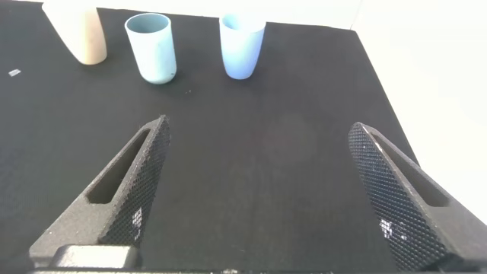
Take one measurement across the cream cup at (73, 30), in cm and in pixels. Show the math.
Real size ≈ 7.9 cm
Edge pixels: (60, 39), (98, 15)
Size in the image = √((98 − 60)² + (39 − 15)²) = 45 px
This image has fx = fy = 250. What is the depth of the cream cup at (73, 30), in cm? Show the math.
Distance = focal length × real size ÷ size in the image = 250 × 7.9 ÷ 45 = 43.9 cm
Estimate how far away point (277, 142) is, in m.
0.384
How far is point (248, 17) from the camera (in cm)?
43.6
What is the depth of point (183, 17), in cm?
64.1
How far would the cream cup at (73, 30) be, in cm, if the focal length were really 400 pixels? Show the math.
Distance = focal length × real size ÷ size in the image = 400 × 7.9 ÷ 45 = 70.2 cm
